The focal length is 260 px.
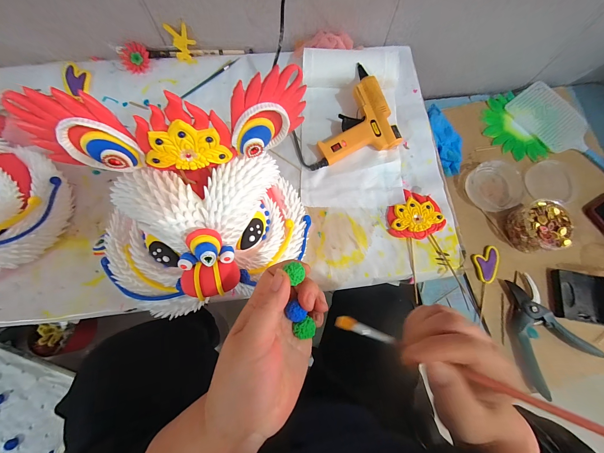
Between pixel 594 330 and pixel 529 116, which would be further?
pixel 529 116

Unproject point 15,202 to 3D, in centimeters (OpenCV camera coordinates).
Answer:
(-35.6, -3.0, 32.2)

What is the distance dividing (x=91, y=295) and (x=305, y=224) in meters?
0.31

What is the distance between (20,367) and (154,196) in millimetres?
691

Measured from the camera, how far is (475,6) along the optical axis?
17.57 inches

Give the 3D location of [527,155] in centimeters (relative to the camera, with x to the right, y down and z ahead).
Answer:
(50.7, -15.9, 58.7)

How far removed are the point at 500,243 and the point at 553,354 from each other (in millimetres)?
212

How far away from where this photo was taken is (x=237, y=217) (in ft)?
0.81

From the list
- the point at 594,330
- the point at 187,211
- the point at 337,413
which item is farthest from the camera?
the point at 594,330

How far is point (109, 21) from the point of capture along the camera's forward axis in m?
0.42

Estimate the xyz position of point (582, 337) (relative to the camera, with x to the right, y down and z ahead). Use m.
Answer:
(0.521, 0.207, 0.485)

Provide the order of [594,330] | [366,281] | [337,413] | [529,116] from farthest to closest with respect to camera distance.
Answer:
[529,116], [594,330], [366,281], [337,413]

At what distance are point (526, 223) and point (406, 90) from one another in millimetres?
347

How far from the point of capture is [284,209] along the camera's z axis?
343 mm

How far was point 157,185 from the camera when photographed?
23.4cm

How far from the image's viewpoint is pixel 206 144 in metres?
0.23

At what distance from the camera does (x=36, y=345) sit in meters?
0.74

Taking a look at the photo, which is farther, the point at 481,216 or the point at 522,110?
the point at 522,110

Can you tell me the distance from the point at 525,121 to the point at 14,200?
0.94m

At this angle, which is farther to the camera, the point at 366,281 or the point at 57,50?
the point at 57,50

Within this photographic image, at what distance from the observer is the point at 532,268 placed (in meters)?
0.52

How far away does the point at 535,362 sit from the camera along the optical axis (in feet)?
1.50

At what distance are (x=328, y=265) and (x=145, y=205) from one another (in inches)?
9.23
